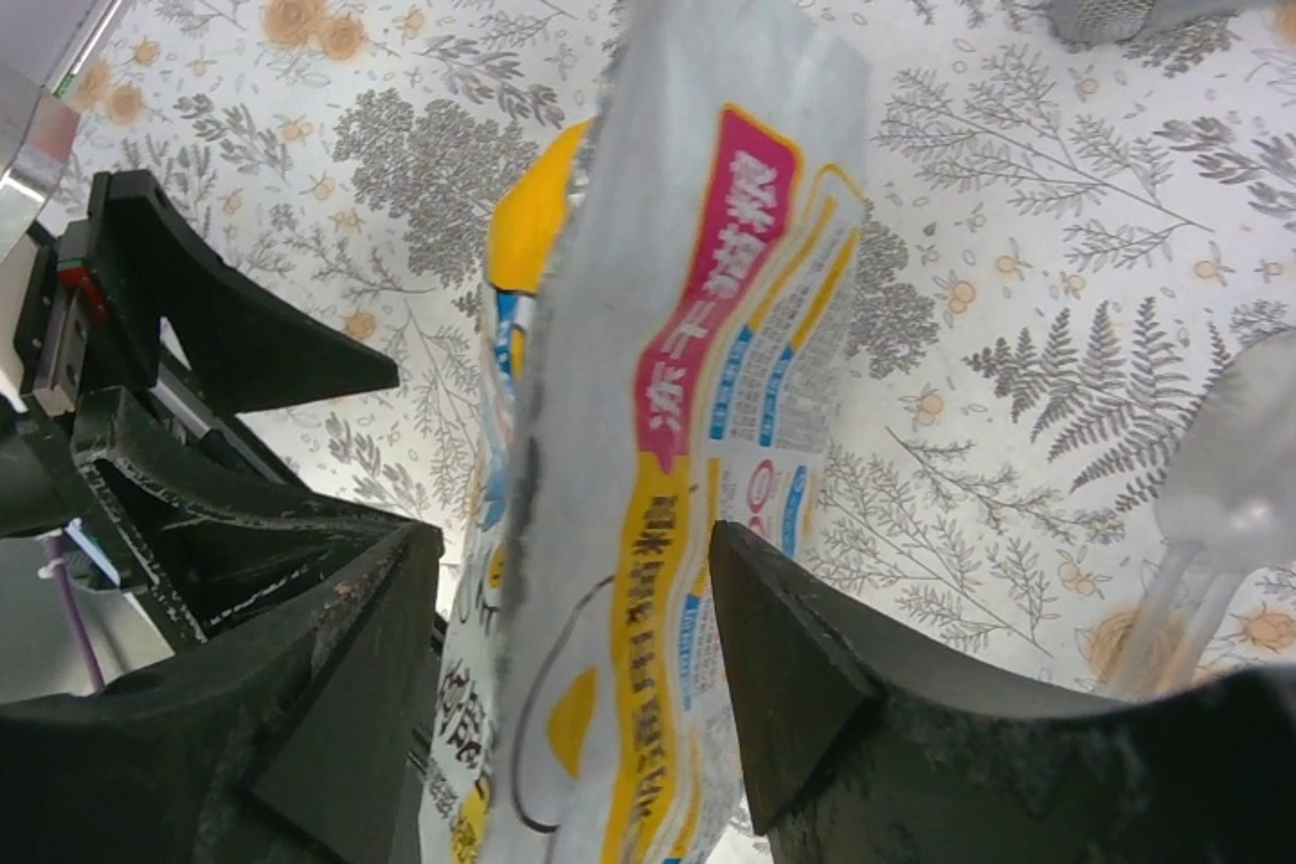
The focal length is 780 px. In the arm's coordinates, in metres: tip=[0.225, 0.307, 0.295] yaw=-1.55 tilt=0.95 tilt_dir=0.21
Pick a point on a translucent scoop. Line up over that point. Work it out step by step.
Translucent scoop: pixel (1244, 503)
Going straight down, the gripper lands at: (712, 501)
Gap right in the picture ≈ 0.247 m
Gap up in the picture ≈ 0.000 m
Picture right, in the arm's axes = (cos(yaw), sin(yaw)) = (cos(-1.55), sin(-1.55)) = (0.021, -1.000)
Picture up, in the arm's axes = (-sin(yaw), cos(yaw)) = (1.000, 0.021)
Move = gap right × picture right + gap up × picture up = 0.247 × (0.021, -1.000) + 0.000 × (1.000, 0.021) = (0.005, -0.247) m
Target = tip + move = (0.225, 0.307) + (0.005, -0.247) = (0.230, 0.060) m
Distance to move = √(0.005² + (-0.247)²) = 0.247 m
Lined up before the move (within 0.02 m)? 0.247 ≥ 0.02, so no
